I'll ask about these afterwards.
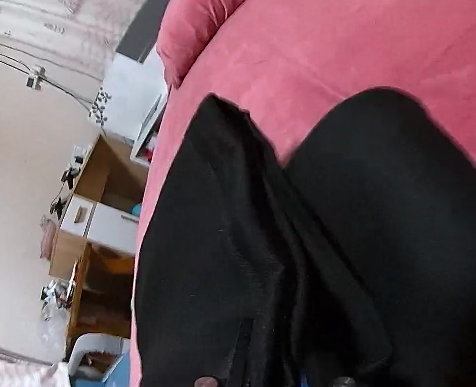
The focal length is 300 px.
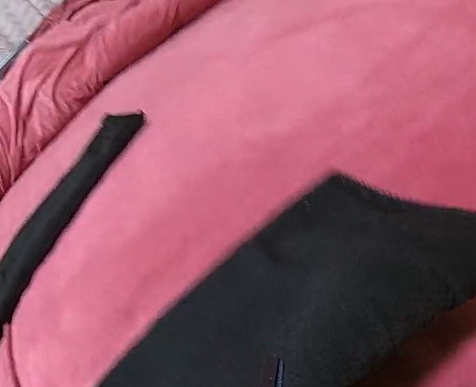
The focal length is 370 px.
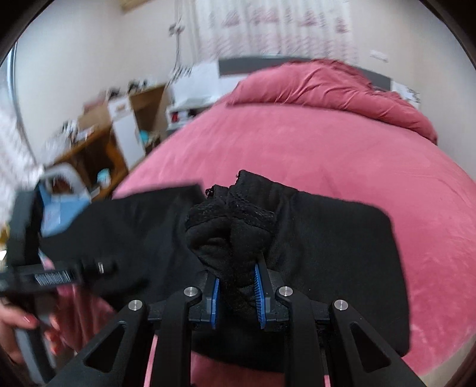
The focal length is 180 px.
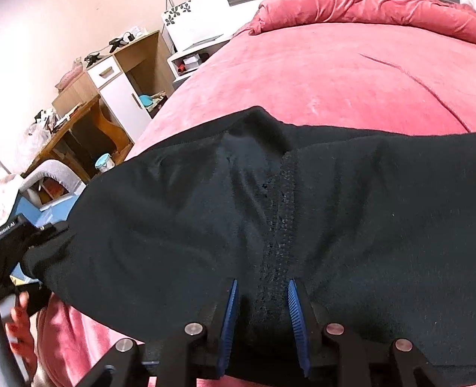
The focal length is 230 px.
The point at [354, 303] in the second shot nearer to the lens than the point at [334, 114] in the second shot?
Yes
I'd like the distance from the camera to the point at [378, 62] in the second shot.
Around 334 mm
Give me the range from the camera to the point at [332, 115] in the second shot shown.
Around 305 mm
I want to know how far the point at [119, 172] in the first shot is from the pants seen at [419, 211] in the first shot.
Around 2489 mm
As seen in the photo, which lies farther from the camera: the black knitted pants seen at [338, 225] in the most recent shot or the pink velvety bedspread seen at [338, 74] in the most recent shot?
The pink velvety bedspread
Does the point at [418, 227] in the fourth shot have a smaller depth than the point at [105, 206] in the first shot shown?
Yes
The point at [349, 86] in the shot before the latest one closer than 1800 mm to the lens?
Yes
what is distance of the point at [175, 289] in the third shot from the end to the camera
Around 253 mm
